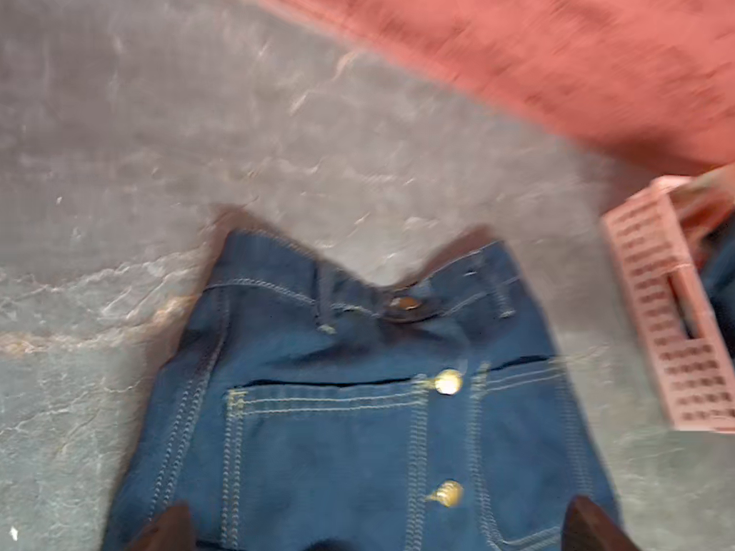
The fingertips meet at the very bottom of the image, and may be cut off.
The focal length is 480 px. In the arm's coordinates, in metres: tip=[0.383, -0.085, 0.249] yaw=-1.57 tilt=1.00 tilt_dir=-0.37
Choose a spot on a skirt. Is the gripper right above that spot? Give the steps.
Skirt: at (366, 443)
Going straight down, the gripper lands at: (177, 506)
Error right in the picture ≈ 0.106 m
Error up in the picture ≈ 0.033 m
Picture right, in the arm's axes = (cos(yaw), sin(yaw)) = (cos(-1.57), sin(-1.57)) = (0.001, -1.000)
Picture up, in the arm's axes = (-sin(yaw), cos(yaw)) = (1.000, 0.001)
Move = error right · picture right + error up · picture up = 0.106 · (0.001, -1.000) + 0.033 · (1.000, 0.001) = (0.033, -0.106) m
New position = tip + move = (0.383, -0.085) + (0.033, -0.106) = (0.416, -0.191) m
Length of the move = √(0.033² + (-0.106)²) = 0.111 m
Lined up (within 0.02 m)? 0.111 ≥ 0.02, so no
